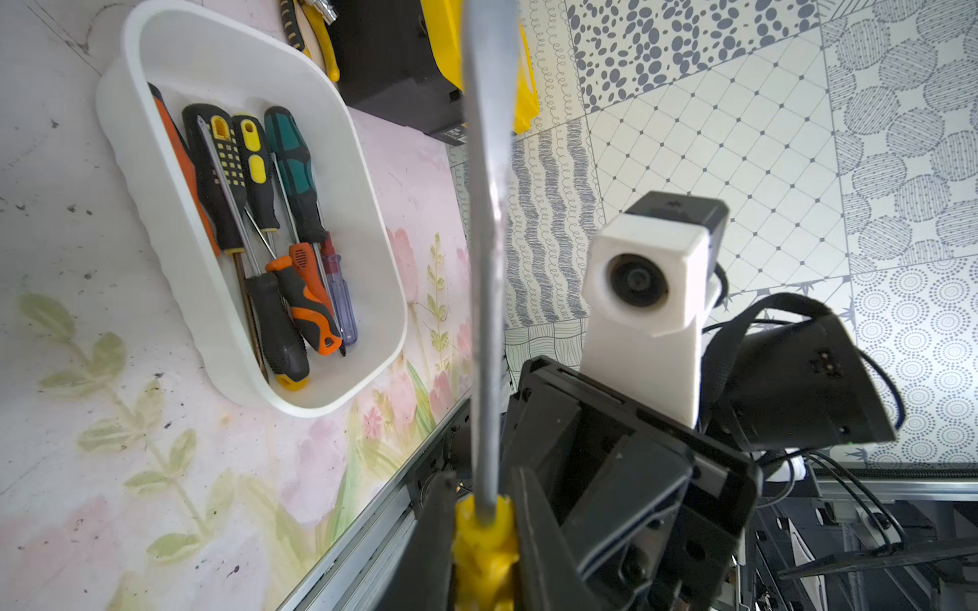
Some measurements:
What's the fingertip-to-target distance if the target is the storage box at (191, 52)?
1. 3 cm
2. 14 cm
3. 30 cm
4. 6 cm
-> 3.
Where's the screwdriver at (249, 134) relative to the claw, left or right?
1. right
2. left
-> 2.
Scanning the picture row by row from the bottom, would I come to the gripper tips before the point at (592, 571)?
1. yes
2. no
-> 2.
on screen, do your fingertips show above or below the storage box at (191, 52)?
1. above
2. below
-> 2.
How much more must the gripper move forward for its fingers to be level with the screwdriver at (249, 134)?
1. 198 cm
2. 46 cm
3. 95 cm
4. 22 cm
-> 4.
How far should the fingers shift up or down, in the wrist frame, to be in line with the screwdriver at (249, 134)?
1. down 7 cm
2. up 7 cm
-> 2.
